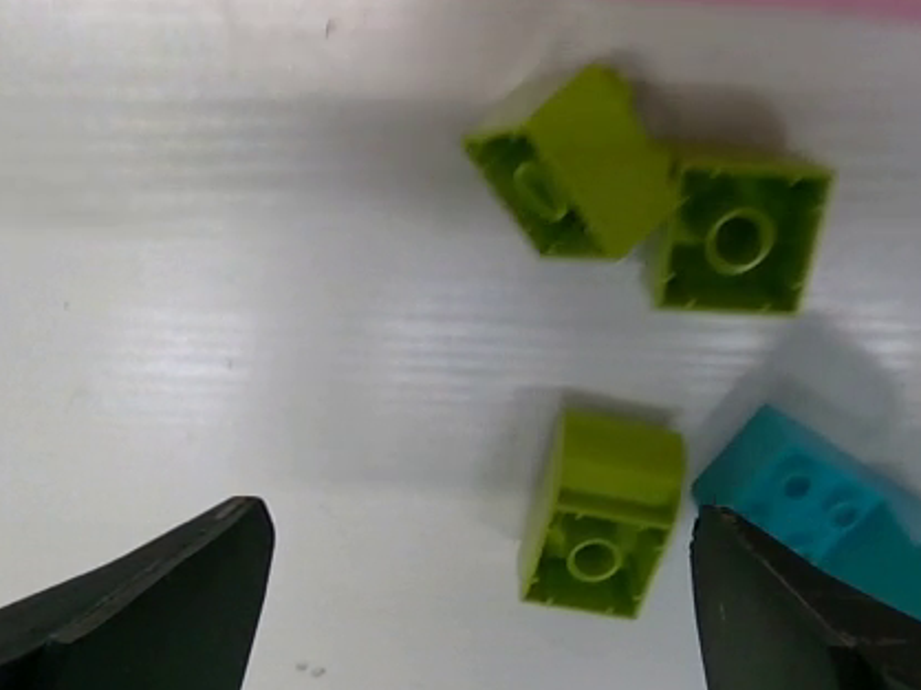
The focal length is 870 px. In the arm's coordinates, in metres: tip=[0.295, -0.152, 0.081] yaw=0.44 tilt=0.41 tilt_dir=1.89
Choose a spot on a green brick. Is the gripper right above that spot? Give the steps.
Green brick: at (602, 505)
Where the gripper would land: (466, 361)
Error right in the image ≈ 0.033 m
Error up in the image ≈ -0.029 m
Image right, in the arm's axes = (cos(yaw), sin(yaw)) = (cos(0.44), sin(0.44)) = (0.905, 0.426)
Image up, in the arm's axes = (-sin(yaw), cos(yaw)) = (-0.426, 0.905)
Move = error right × image right + error up × image up = 0.033 × (0.905, 0.426) + (-0.029) × (-0.426, 0.905) = (0.042, -0.012) m
New position = tip + move = (0.295, -0.152) + (0.042, -0.012) = (0.337, -0.164) m
Length of the move = √(0.042² + (-0.012)²) = 0.044 m
Lined up (within 0.02 m)? 0.044 ≥ 0.02, so no
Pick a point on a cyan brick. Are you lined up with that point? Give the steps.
Cyan brick: at (836, 516)
Where the gripper would land: (466, 361)
Error right in the image ≈ 0.090 m
Error up in the image ≈ -0.034 m
Image right, in the arm's axes = (cos(yaw), sin(yaw)) = (cos(0.44), sin(0.44)) = (0.905, 0.426)
Image up, in the arm's axes = (-sin(yaw), cos(yaw)) = (-0.426, 0.905)
Move = error right × image right + error up × image up = 0.090 × (0.905, 0.426) + (-0.034) × (-0.426, 0.905) = (0.096, 0.008) m
New position = tip + move = (0.295, -0.152) + (0.096, 0.008) = (0.391, -0.144) m
Length of the move = √(0.096² + 0.008²) = 0.096 m
Lined up (within 0.02 m)? 0.096 ≥ 0.02, so no
